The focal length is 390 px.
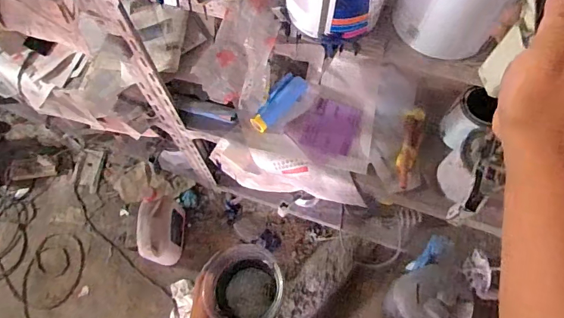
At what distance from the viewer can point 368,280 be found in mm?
1398

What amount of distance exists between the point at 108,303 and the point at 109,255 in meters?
0.166

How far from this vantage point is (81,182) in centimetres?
155.6

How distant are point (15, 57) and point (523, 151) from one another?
1217mm

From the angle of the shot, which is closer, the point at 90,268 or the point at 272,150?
the point at 272,150

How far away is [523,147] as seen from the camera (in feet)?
0.942

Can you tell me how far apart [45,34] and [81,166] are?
3.242ft

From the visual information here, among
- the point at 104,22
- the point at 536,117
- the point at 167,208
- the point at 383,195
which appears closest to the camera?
the point at 536,117

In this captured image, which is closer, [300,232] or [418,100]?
[418,100]

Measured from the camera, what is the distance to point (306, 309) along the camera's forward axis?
1329mm

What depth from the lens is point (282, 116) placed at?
36.78 inches

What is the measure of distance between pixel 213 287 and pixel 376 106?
645 millimetres

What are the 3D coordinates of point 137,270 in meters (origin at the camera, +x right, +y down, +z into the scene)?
(-0.525, 0.398, 1.428)

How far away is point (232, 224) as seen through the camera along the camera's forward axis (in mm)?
1523

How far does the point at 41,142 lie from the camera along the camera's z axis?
1564 millimetres

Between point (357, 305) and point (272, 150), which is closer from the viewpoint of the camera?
point (272, 150)

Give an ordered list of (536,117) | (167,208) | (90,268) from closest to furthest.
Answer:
(536,117) → (167,208) → (90,268)

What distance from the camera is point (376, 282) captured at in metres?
1.393

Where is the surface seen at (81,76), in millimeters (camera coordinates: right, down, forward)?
(-509, -211, 952)

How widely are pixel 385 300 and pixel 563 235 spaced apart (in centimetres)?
119.1

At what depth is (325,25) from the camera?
40.3 centimetres

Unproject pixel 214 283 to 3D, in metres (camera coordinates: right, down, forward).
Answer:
(-0.081, 0.143, 0.469)

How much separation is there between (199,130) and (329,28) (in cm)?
60.7
